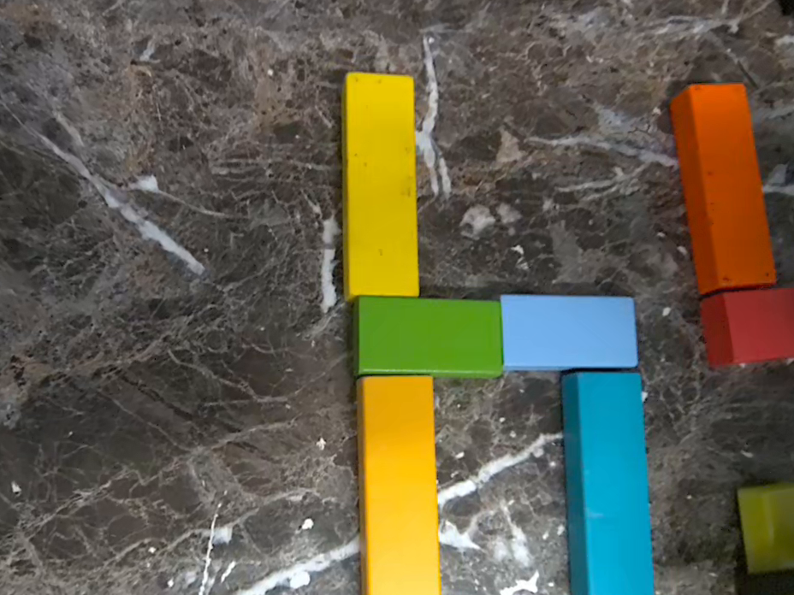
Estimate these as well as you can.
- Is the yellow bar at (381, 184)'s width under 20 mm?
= no
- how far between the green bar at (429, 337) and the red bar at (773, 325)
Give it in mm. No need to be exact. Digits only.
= 158
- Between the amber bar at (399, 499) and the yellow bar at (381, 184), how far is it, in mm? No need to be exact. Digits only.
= 121
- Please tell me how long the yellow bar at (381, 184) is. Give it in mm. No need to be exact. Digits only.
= 89
